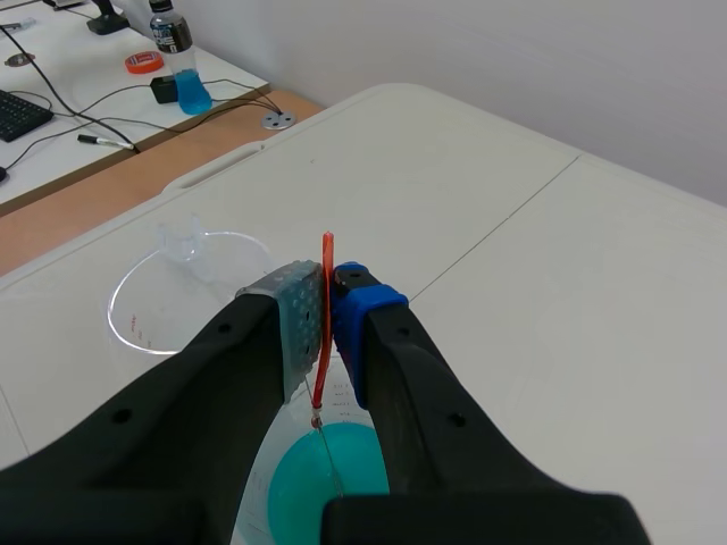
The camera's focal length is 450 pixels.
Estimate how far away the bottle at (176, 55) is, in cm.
88.5
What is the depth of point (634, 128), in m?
0.551
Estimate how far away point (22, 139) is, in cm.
93.0
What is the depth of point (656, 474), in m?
0.263
